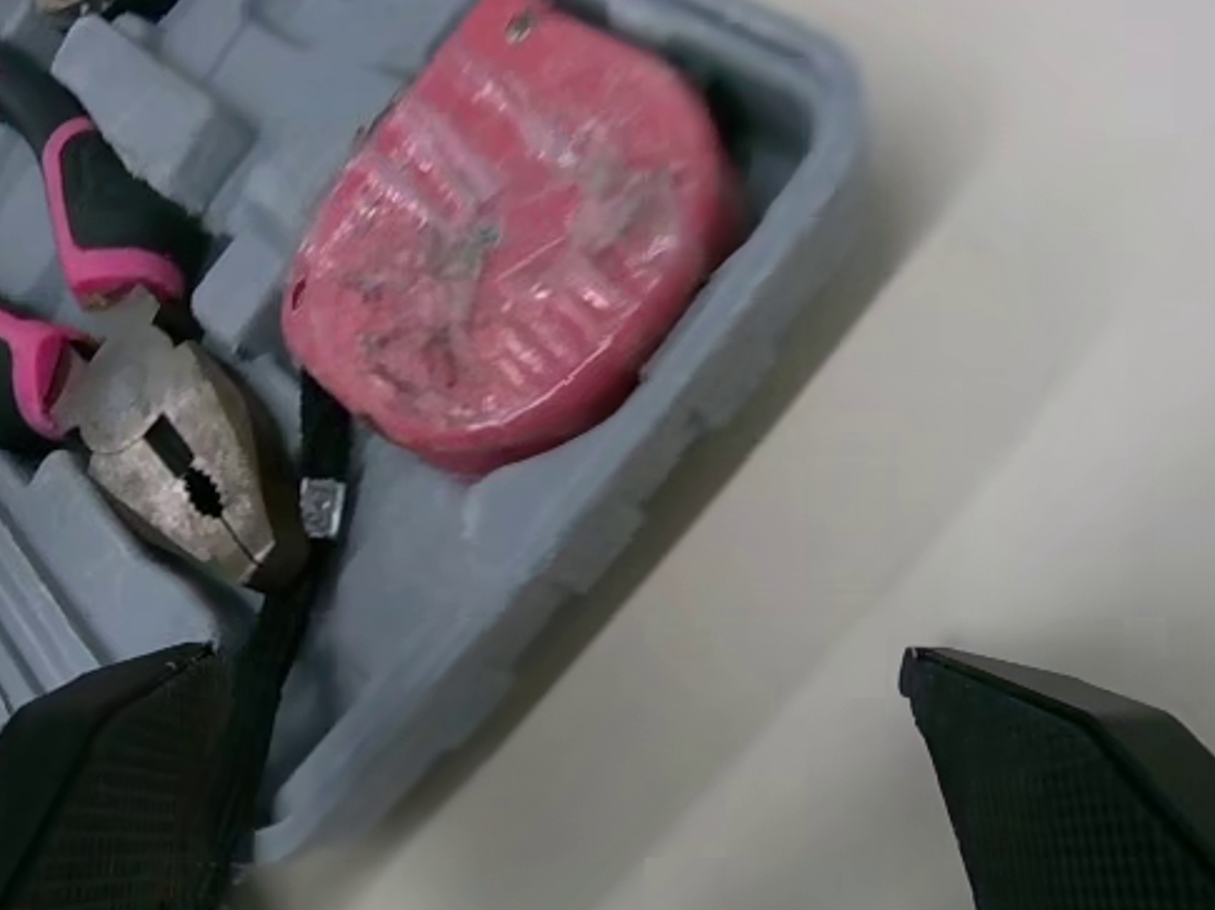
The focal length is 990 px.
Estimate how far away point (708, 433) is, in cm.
12.3
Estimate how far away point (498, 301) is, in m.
0.117
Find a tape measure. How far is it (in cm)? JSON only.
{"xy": [508, 213], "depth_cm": 12.0}
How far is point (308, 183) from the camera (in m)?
0.155
